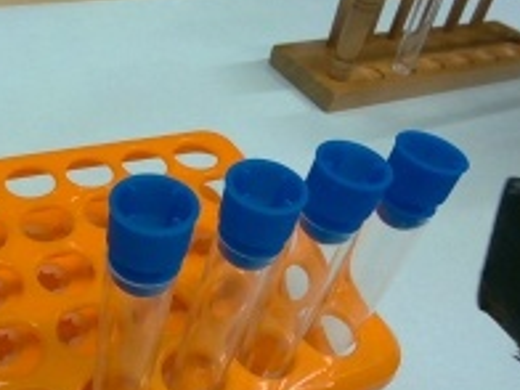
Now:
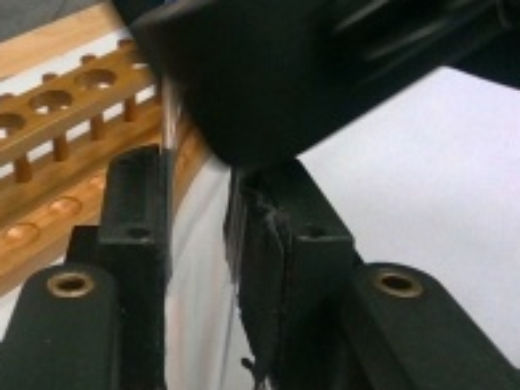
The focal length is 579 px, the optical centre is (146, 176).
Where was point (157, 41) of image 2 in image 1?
moved
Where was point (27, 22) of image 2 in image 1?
hidden
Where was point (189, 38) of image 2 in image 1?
moved
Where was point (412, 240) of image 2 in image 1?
out of view
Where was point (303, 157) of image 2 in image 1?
out of view
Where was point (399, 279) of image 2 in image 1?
on the gripper
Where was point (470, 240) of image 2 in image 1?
out of view
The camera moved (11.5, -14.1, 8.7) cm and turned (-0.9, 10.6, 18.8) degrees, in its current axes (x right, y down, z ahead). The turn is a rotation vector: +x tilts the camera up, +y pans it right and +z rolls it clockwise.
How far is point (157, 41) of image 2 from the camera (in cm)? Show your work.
Same point in image 1: it moved, so can't triangulate
Estimated depth ~ 7.0 cm
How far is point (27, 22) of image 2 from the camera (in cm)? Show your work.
Same point in image 1: hidden, so can't triangulate
Estimated depth ~ 207.2 cm
